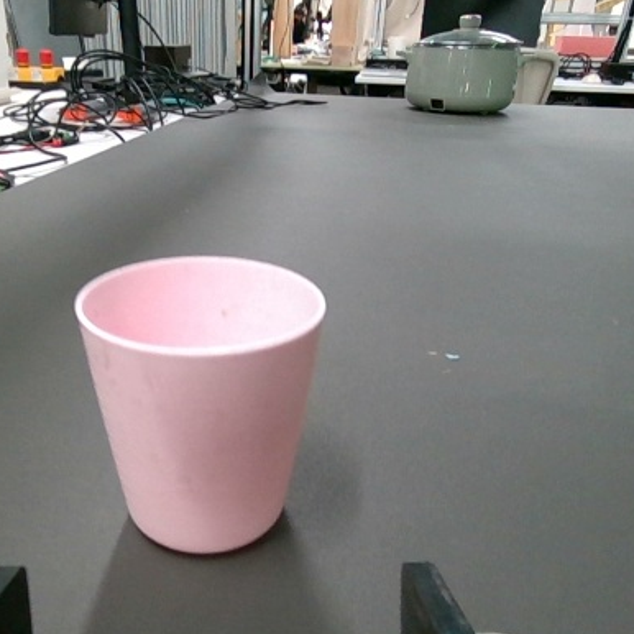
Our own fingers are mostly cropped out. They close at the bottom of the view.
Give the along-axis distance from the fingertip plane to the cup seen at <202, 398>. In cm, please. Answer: About 1.3 centimetres.
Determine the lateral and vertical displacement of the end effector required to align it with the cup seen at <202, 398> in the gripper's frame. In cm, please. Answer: Left 0.5 centimetres and up 5.3 centimetres.
